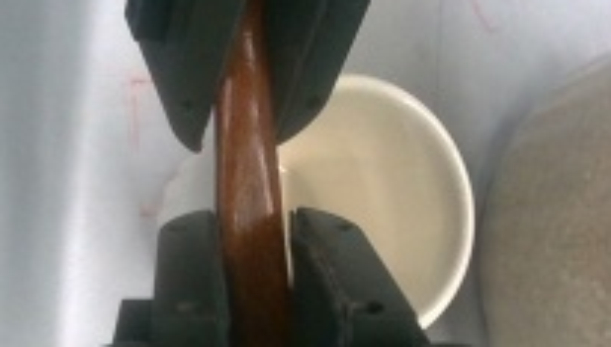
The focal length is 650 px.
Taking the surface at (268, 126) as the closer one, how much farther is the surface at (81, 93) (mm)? 96
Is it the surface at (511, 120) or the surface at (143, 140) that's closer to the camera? surface at (143, 140)
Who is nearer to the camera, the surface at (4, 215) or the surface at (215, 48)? surface at (215, 48)
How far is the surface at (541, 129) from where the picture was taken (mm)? 232
